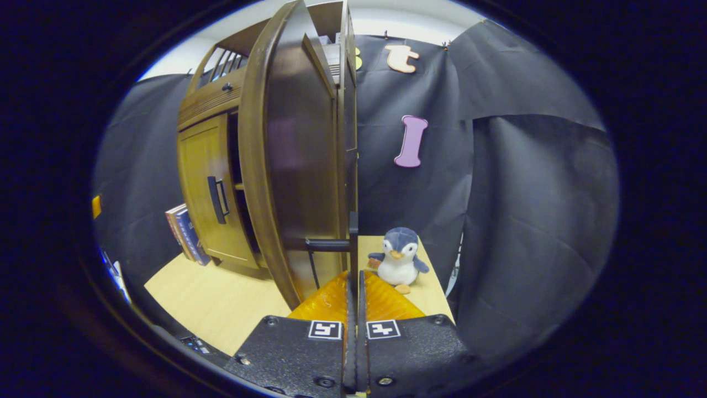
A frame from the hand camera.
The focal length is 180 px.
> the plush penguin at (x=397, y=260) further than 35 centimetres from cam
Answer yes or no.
yes
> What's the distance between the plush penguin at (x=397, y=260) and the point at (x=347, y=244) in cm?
37.0
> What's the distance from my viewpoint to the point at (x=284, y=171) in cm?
10.6
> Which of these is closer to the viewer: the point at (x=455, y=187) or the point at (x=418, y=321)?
point at (x=418, y=321)
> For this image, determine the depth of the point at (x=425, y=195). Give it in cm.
85.8
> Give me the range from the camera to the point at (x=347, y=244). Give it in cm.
12.8
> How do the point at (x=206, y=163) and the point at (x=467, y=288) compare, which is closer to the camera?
point at (x=206, y=163)
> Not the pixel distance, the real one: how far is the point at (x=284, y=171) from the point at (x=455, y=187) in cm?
93.0
